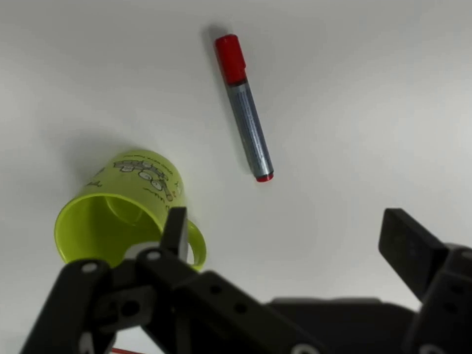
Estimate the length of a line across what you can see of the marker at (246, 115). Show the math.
Physical size ≈ 12.7 cm
Edges: (224, 36), (265, 181)
Size in the image = √((265 - 224)² + (181 - 36)²) = 151 px
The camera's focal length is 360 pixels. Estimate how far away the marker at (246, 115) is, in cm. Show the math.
Depth = focal length · physical size / size in the image = 360 · 12.7 / 151 = 30.3 cm
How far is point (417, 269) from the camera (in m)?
0.133
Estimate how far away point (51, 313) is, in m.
0.088
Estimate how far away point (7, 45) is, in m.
0.309
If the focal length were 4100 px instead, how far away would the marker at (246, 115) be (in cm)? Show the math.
Depth = focal length · physical size / size in the image = 4100 · 12.7 / 151 = 344.8 cm
